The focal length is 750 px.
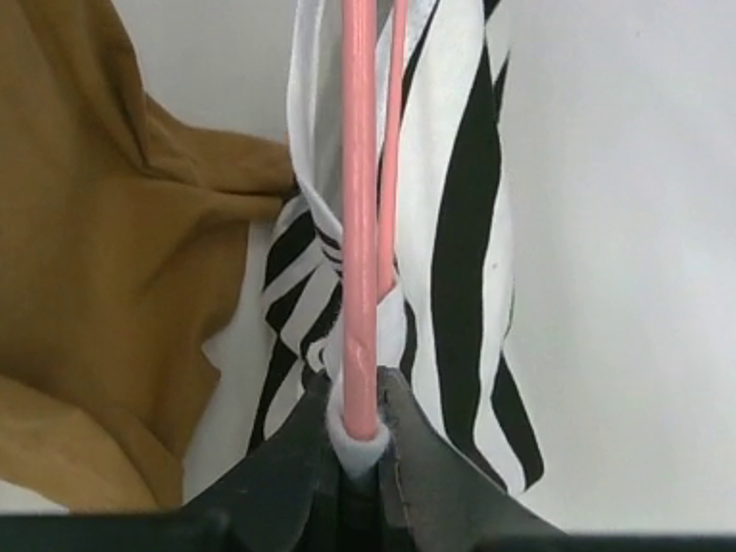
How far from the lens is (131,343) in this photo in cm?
48.2

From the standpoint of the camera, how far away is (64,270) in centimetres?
45.8

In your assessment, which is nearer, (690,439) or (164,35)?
(690,439)

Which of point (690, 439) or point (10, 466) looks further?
point (690, 439)

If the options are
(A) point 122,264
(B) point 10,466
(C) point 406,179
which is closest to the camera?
(C) point 406,179

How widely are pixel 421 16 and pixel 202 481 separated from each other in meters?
0.353

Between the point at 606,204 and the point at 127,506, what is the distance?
0.401 metres

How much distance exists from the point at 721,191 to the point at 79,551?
25.10 inches

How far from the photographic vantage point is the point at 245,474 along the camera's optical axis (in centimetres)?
9.2

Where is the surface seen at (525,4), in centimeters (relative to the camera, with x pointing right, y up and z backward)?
(13.4, 23.1, -64.4)

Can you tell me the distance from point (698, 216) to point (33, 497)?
513 millimetres

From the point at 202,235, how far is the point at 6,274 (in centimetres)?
15.1

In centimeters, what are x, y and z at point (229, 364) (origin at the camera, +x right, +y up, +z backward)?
(-9.3, -5.9, -50.2)

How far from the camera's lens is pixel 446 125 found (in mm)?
222

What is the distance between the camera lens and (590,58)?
0.630m

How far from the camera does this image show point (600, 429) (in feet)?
1.676

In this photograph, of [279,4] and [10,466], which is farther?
[279,4]

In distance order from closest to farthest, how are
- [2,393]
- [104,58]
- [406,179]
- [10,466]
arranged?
[406,179] < [2,393] < [10,466] < [104,58]

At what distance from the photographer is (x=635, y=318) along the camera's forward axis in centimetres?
54.5

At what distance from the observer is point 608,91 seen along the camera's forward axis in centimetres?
62.0

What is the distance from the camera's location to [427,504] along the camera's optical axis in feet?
0.269

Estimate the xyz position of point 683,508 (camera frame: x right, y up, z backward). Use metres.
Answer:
(0.209, -0.154, -0.496)

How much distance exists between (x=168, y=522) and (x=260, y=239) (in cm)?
50.9
